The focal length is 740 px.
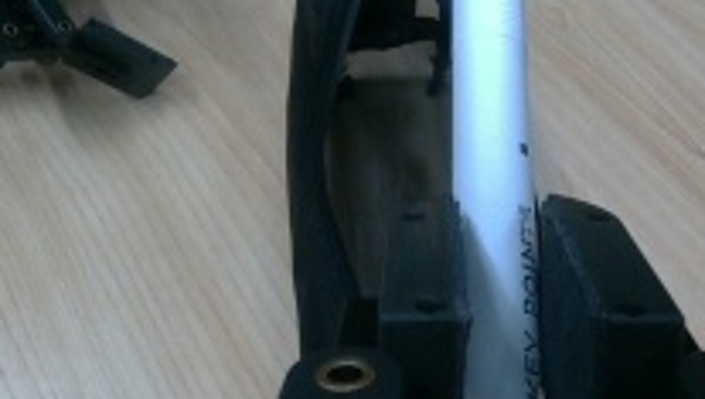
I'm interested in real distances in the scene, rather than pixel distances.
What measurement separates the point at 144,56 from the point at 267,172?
0.223 ft

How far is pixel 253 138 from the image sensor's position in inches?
12.52

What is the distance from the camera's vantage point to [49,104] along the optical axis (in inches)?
13.15

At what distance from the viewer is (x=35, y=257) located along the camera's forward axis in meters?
0.290

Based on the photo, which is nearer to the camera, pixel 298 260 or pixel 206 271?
pixel 298 260

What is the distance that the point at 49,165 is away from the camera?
1.034 ft

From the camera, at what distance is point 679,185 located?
0.294 metres

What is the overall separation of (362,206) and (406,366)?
8.61 inches

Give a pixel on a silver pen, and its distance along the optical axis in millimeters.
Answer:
(492, 127), 116 millimeters

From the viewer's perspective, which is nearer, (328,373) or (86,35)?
(328,373)

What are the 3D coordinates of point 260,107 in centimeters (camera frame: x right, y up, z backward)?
(-3.9, 4.0, -32.8)

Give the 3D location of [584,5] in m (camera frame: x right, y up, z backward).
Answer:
(0.114, 0.095, -0.357)

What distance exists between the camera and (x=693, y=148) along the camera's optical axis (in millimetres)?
304

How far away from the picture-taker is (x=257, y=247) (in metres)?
0.287

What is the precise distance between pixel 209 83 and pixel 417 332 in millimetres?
278

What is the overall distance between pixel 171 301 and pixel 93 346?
0.030 meters

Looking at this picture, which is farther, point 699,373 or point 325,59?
point 325,59

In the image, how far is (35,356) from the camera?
267 mm
